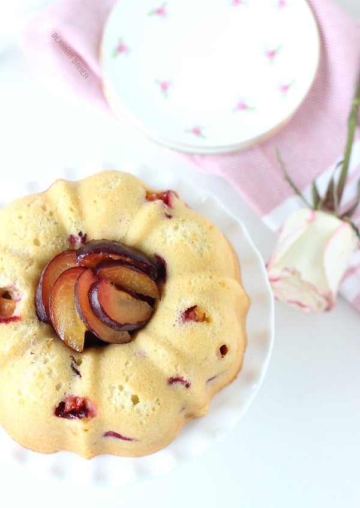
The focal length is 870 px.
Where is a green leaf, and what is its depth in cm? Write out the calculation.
Location: (290, 180)
Endpoints: (276, 152), (309, 207)
Size in the image = √((309 - 276)² + (207 - 152)²) = 64 px
Physical size ≈ 4.9 cm
Distance from the camera = focal length · physical size / size in the image = 870 · 4.9 / 64 = 66.6 cm
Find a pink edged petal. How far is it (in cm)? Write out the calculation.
Location: (338, 254)
Endpoints: (333, 294), (345, 222)
Size in the image = √((345 - 333)² + (294 - 222)²) = 73 px
Physical size ≈ 5.4 cm
Distance from the camera = focal length · physical size / size in the image = 870 · 5.4 / 73 = 64.4 cm
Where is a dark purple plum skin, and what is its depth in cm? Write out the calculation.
Location: (117, 252)
Endpoints: (80, 246), (155, 265)
Size in the image = √((155 - 80)² + (265 - 246)²) = 77 px
Physical size ≈ 4.8 cm
Distance from the camera = focal length · physical size / size in the image = 870 · 4.8 / 77 = 54.2 cm
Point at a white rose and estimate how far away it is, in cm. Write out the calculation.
Location: (311, 259)
Endpoints: (296, 307), (326, 212)
Size in the image = √((326 - 296)² + (307 - 212)²) = 100 px
Physical size ≈ 7.4 cm
Distance from the camera = focal length · physical size / size in the image = 870 · 7.4 / 100 = 64.4 cm
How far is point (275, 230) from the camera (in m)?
0.70
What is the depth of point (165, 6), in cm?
70.9
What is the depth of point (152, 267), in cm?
55.2
